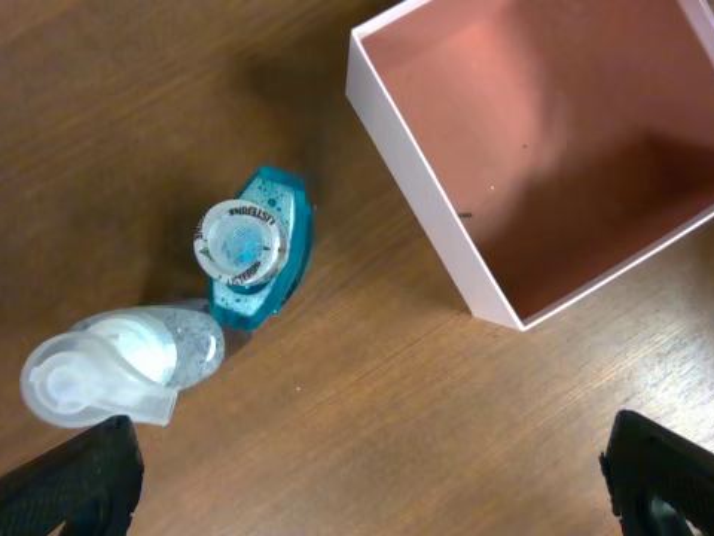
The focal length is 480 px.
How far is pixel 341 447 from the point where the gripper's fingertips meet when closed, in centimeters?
27.2

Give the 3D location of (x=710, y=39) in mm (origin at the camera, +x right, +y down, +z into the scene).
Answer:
(210, -135, 275)

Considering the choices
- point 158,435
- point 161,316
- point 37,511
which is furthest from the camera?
point 158,435

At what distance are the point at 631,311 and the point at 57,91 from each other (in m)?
0.450

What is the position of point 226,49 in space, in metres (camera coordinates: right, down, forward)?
(-0.093, -0.157, 0.351)

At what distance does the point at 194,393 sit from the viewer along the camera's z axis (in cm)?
34.5

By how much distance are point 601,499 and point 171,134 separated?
0.417 m

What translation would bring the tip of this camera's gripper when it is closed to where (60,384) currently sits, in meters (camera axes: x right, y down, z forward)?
(-0.113, 0.009, 0.087)

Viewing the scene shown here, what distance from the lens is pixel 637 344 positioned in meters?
0.359

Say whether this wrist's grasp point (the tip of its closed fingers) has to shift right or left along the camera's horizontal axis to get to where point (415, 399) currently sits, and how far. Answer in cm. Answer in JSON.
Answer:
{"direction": "right", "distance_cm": 4.0}

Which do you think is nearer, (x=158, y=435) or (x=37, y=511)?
(x=37, y=511)

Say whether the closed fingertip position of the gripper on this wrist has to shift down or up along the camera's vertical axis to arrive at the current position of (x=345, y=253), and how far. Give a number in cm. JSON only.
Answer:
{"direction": "up", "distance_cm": 4.4}

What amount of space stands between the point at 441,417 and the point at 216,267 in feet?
0.779

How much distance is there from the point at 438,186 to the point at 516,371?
0.562 feet

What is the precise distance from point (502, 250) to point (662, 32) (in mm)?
174

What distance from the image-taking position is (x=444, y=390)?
0.353m

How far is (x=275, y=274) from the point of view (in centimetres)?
20.2

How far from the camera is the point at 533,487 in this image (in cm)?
35.4

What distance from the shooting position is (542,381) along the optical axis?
356mm

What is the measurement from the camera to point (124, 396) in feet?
0.595

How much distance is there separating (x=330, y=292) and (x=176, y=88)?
18.3cm

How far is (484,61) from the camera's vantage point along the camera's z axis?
35.9cm

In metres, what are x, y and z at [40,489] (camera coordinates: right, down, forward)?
(-0.045, 0.031, 0.070)

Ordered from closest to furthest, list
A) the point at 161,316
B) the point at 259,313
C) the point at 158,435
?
the point at 259,313
the point at 161,316
the point at 158,435

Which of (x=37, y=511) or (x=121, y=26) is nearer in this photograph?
(x=37, y=511)

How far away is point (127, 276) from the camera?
1.131ft

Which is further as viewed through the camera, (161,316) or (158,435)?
(158,435)
